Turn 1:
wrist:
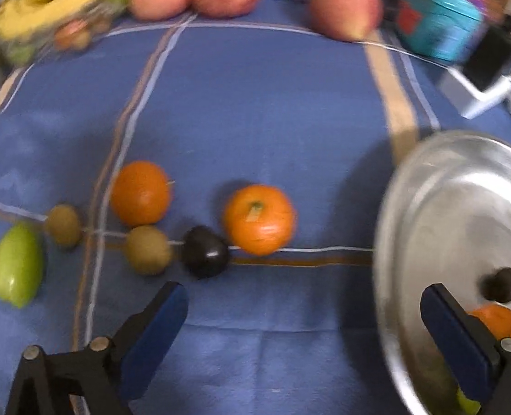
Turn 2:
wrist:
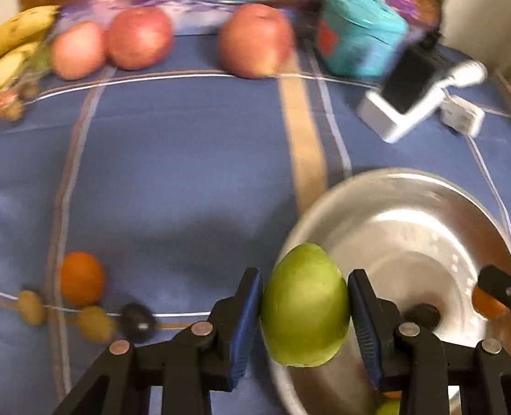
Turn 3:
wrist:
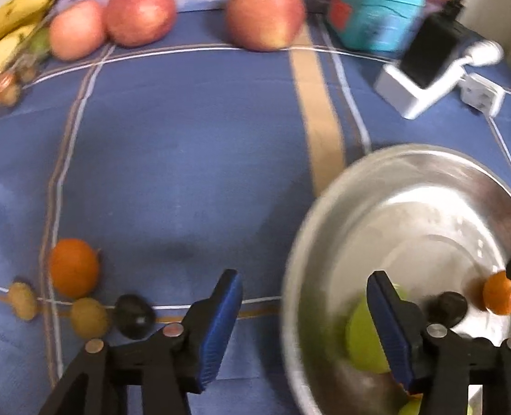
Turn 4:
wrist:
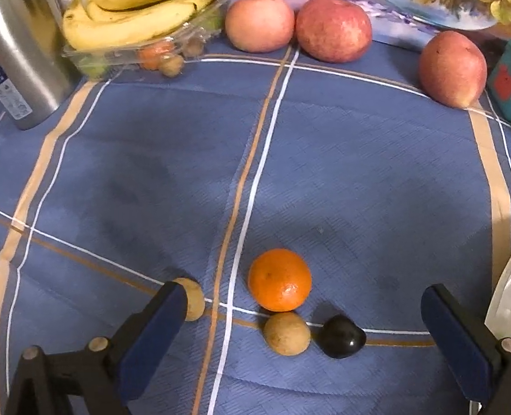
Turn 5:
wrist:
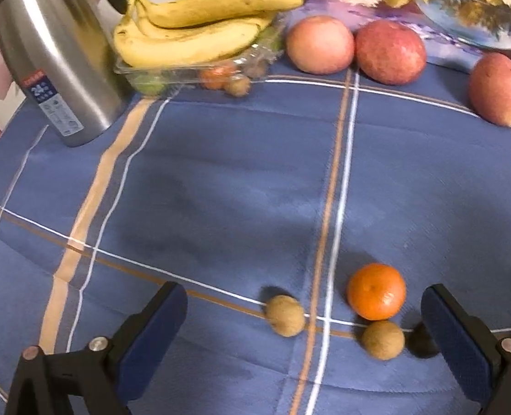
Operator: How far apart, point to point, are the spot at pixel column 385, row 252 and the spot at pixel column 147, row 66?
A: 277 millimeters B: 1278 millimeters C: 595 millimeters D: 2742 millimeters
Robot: A
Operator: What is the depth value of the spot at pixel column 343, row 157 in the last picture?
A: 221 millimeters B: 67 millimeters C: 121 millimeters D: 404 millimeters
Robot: A
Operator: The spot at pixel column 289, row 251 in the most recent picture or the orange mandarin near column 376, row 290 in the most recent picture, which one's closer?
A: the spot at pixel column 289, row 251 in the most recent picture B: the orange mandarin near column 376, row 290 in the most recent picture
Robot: B
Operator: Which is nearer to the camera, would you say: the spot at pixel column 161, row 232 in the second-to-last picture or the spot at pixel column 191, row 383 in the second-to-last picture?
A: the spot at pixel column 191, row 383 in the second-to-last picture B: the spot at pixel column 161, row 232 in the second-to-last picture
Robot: A
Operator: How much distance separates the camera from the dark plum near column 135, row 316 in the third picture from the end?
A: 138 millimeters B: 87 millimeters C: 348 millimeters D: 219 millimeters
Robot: A
